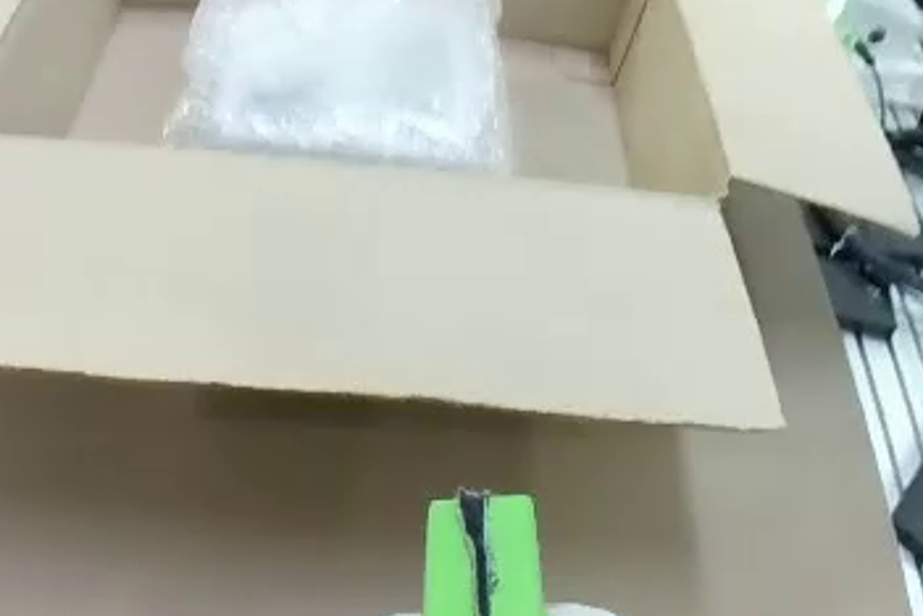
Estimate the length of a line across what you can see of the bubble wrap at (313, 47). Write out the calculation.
Real size: about 17.1 cm
Edge pixels: (188, 47), (498, 47)
Size in the image = 498 - 188 = 310 px
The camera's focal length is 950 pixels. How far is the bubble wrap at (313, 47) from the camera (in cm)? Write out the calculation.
Depth = focal length * real size / size in the image = 950 * 17.1 / 310 = 52.4 cm
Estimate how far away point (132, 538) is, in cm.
39.2
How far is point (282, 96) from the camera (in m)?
0.483
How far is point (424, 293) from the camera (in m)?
0.352
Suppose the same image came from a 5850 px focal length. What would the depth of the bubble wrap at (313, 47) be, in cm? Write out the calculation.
Depth = focal length * real size / size in the image = 5850 * 17.1 / 310 = 322.7 cm
